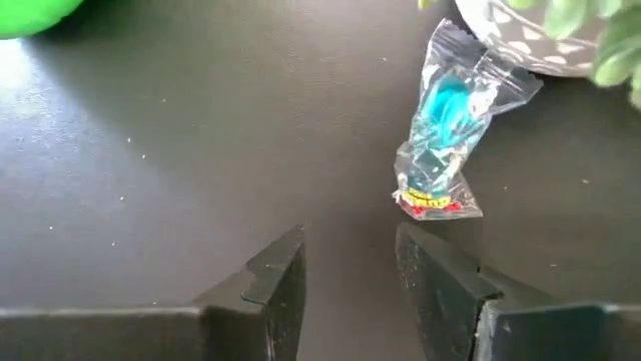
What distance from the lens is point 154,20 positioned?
16.0 centimetres

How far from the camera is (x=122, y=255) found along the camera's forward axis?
155 mm

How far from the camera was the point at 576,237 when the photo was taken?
4.41 inches

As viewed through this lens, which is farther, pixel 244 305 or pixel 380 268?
pixel 380 268

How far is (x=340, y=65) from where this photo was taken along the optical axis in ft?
0.448

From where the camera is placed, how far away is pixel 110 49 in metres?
0.165

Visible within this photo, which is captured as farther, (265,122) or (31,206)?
(31,206)

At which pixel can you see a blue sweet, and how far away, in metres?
[441,130], 0.106 metres

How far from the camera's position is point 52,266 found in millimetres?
165

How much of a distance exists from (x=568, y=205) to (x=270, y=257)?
105 millimetres

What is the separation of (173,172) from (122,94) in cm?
5.1

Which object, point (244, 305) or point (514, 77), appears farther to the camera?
point (514, 77)

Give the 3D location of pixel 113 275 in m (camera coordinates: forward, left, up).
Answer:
(0.156, 0.103, -0.046)

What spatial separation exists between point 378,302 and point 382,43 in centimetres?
10.4

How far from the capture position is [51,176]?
0.554 ft

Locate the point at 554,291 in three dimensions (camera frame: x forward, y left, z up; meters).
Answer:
(0.112, -0.079, -0.039)

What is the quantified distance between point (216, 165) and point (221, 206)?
0.72 inches

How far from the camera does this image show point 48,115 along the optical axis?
172 mm
